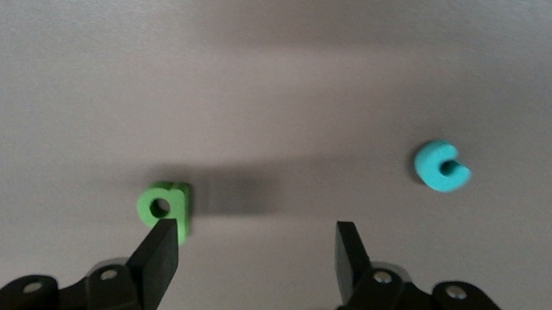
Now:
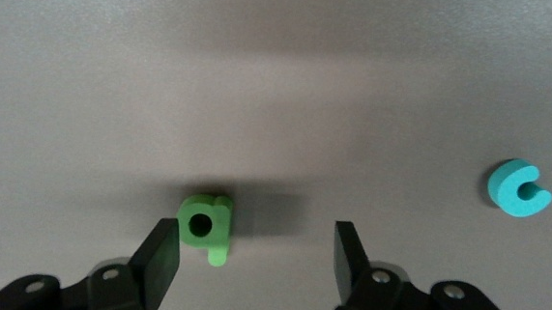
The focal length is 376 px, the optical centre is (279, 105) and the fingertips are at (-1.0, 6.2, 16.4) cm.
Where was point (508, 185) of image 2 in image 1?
[432, 163]
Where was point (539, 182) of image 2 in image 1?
[459, 159]
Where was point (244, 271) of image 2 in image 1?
[205, 248]
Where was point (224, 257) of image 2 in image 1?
[183, 236]
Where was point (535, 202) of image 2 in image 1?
[456, 178]
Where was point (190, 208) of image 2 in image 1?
[150, 193]
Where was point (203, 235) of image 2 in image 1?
[162, 216]
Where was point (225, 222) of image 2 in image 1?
[182, 205]
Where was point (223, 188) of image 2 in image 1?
[190, 174]
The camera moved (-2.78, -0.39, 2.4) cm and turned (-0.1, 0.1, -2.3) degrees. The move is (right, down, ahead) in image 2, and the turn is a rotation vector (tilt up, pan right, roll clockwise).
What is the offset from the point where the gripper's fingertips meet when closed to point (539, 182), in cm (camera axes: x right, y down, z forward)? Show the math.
In image 1: (459, 159)
Lens distortion: small
Corrected for the turn = (459, 159) rotated by (0.1, -0.1, 2.3) degrees = (456, 165)
Disparity in x = 456 - 539 = -83 px
Pixels from centre = 456 - 279 = 177 px
Depth = (focal length · move right - pixels from centre · move ahead) / disparity = (376 · (-2.78) - 177 · 2.4) / (-83) = (-1045.28 - 424.8) / (-83) = -1470.08 / (-83) = 17.7 cm
Right of the camera ≈ 12.4 cm
Down from the camera ≈ 3.7 cm
Offset = (right, down, depth) - fingertips = (12.4, 3.7, 17.7) - (-1.0, 6.2, 16.4) = (13.4, -2.5, 1.3) cm
Is that point where the fingertips would close? no
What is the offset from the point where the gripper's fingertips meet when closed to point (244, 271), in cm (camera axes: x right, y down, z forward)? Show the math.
In image 1: (205, 248)
Lens distortion: small
Corrected for the turn = (205, 248) rotated by (0.1, -0.1, 2.3) degrees = (199, 244)
Disparity in x = 199 - 244 = -45 px
Pixels from centre = 199 - 279 = -80 px
Depth = (focal length · move right - pixels from centre · move ahead) / disparity = (376 · (-2.78) - (-80) · 2.4) / (-45) = (-1045.28 - (-192)) / (-45) = -853.28 / (-45) = 19.0 cm
Right of the camera = (x - centre x) · depth / focal length = (244 - 279) · 19.0 / 376 = -1.8 cm
Down from the camera = (y - centre y) · depth / focal length = (271 - 105) · 19.0 / 376 = 8.4 cm
Offset = (right, down, depth) - fingertips = (-1.8, 8.4, 19.0) - (-1.0, 6.2, 16.4) = (-0.8, 2.2, 2.6) cm
Is that point where the fingertips would close? no
